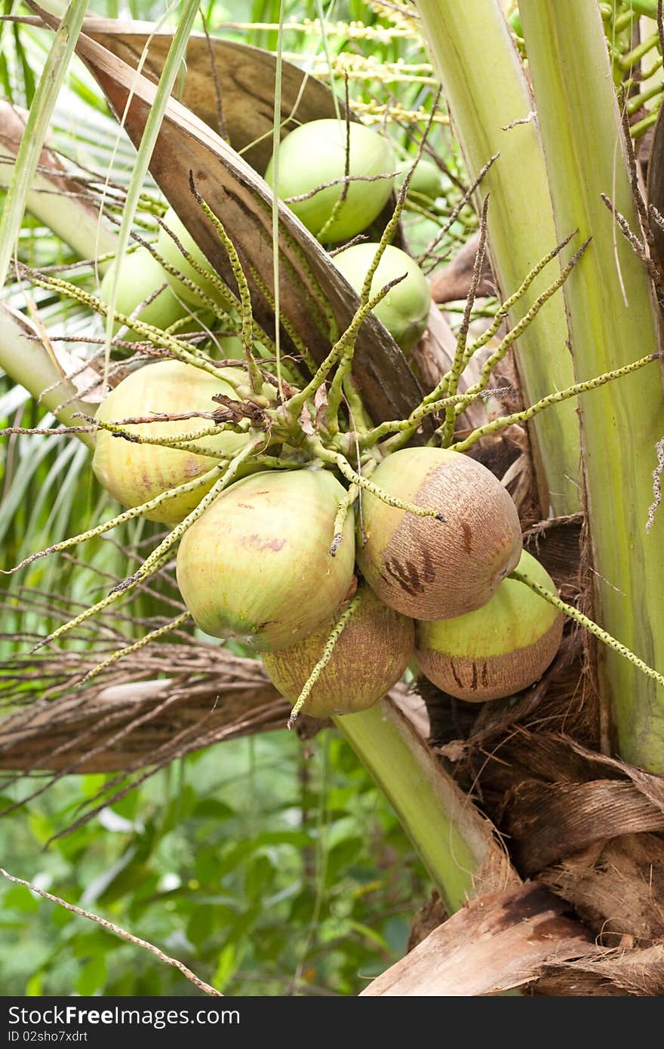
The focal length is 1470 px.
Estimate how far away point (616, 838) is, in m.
1.840
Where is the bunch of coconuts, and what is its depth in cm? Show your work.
Position in the image: (308, 511)
Edge pixels: (173, 217), (454, 696)
Size in pixels = √((454 - 173)² + (696 - 217)²) = 555 px
Real size ≈ 59.0 cm
Depth = focal length × real size / size in pixels = 1470 × 59.0 / 555 = 156.3 cm
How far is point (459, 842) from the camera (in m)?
2.008
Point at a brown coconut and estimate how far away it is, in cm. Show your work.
Position in the image: (434, 545)
Edge pixels: (434, 618), (441, 448)
Size in pixels = √((441 - 434)² + (618 - 448)²) = 170 px
Real size ≈ 17.7 cm
Depth = focal length × real size / size in pixels = 1470 × 17.7 / 170 = 153.1 cm
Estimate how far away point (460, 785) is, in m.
2.050
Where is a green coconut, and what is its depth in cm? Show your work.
Position in the image: (268, 559)
Edge pixels: (207, 632), (335, 479)
Size in pixels = √((335 - 207)² + (632 - 479)²) = 199 px
Real size ≈ 20.1 cm
Depth = focal length × real size / size in pixels = 1470 × 20.1 / 199 = 148.5 cm
